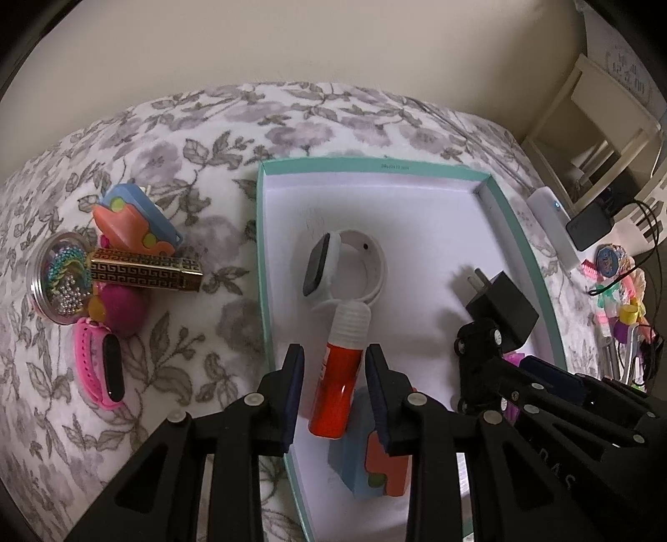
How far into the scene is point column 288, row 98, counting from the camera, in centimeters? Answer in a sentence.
Looking through the camera, point column 288, row 98 is about 26.6 cm away.
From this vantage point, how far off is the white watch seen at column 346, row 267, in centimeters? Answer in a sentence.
The estimated depth of the white watch seen at column 346, row 267 from the camera is 18.0 cm.
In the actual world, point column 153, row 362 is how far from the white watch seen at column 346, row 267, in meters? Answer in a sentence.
Point column 153, row 362 and the white watch seen at column 346, row 267 sit about 0.153 m from each other.
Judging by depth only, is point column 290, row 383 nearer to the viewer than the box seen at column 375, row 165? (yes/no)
Yes.
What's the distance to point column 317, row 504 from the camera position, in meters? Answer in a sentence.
From the viewpoint of this photo, point column 317, row 504 is 0.118 m away.
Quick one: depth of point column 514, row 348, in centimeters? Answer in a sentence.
Looking through the camera, point column 514, row 348 is about 15.1 cm away.
